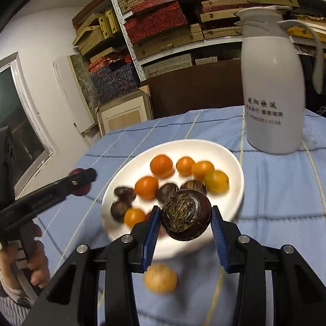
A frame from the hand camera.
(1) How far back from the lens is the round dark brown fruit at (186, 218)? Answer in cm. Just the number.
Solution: 10.7
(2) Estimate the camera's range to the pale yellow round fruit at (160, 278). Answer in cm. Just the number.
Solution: 14.6
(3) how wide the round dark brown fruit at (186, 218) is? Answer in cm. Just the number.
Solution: 3.8
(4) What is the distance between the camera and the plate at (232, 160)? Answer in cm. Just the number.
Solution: 25.6
